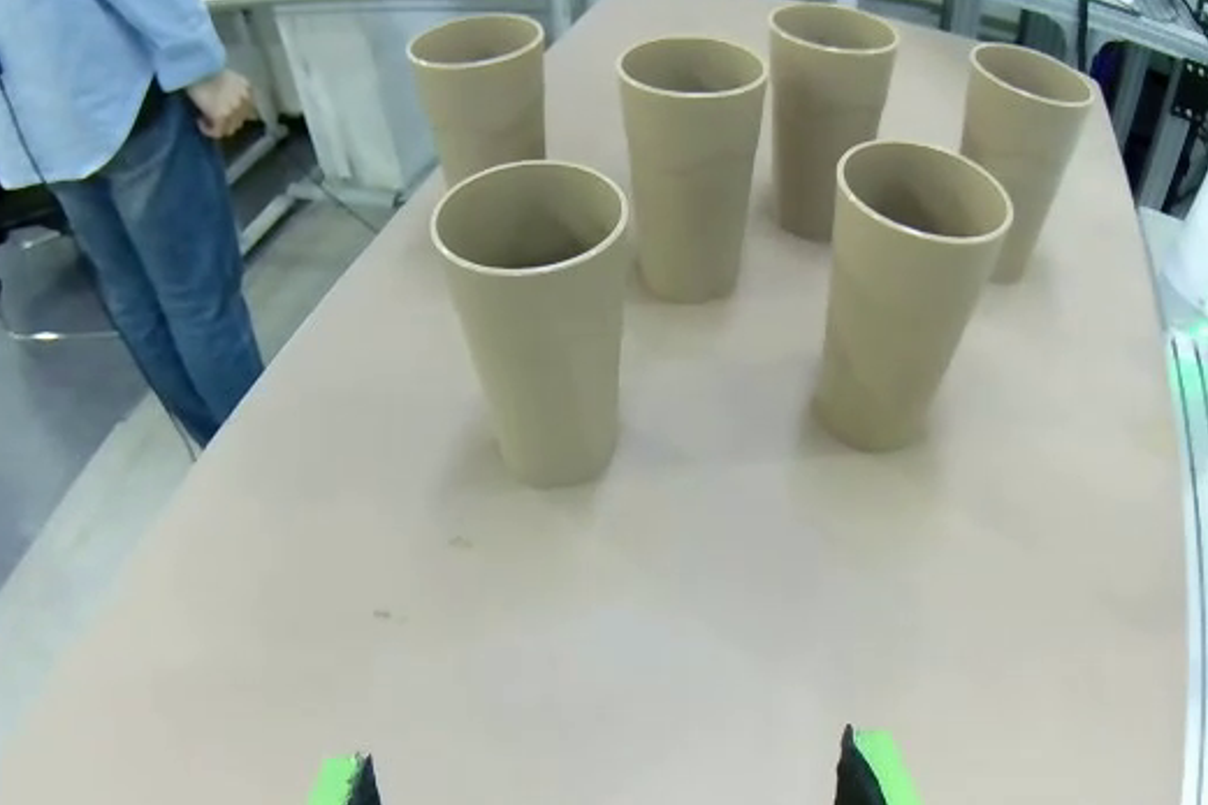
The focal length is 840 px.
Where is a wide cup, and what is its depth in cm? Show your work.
Position in the image: (529, 233)
Endpoints: (462, 323), (622, 323)
Apparent size = 622 - 462 = 160 px
True size ≈ 7.4 cm
Distance = focal length * true size / apparent size = 840 * 7.4 / 160 = 38.9 cm
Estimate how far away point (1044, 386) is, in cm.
46.9
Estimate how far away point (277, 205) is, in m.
2.319
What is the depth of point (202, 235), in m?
1.175
